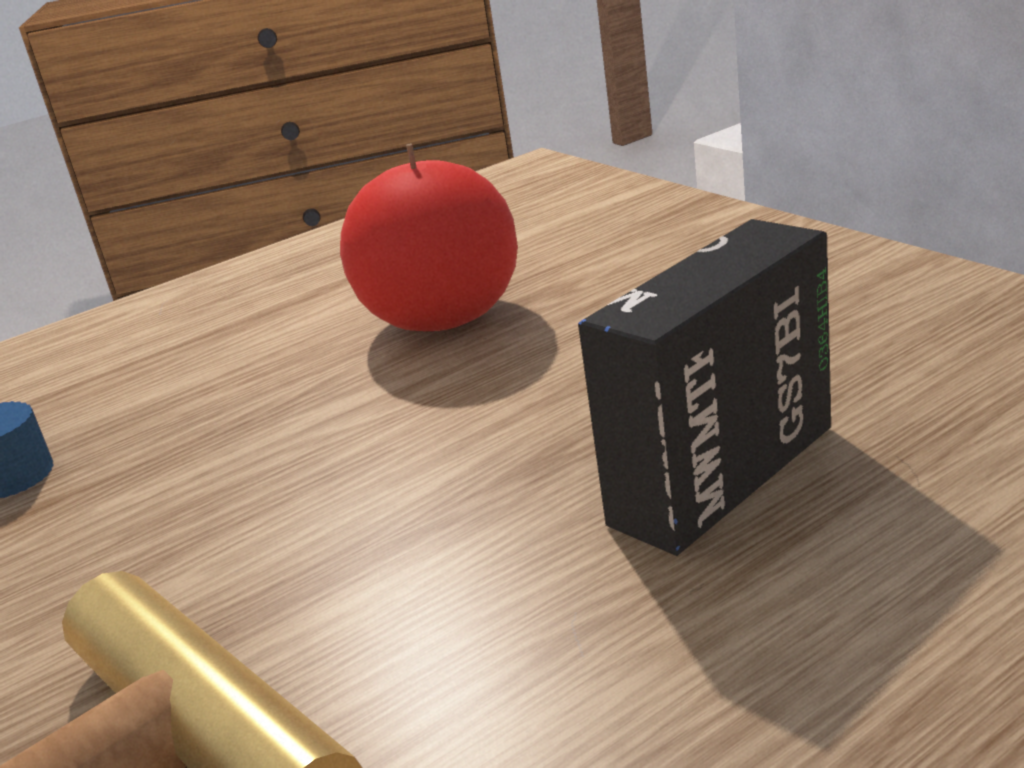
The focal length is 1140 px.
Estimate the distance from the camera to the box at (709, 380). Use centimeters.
33
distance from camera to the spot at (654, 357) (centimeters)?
31
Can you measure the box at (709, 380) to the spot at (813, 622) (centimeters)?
7
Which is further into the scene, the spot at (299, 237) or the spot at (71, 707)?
spot at (299, 237)
